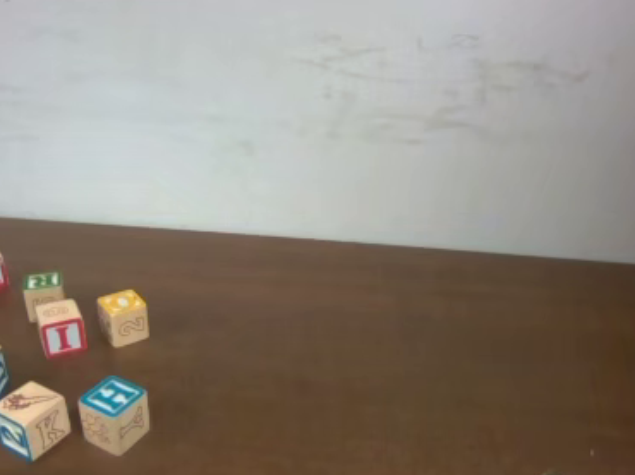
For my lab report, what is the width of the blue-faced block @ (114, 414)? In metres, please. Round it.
0.05 metres
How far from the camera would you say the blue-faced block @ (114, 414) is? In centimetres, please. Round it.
32 centimetres
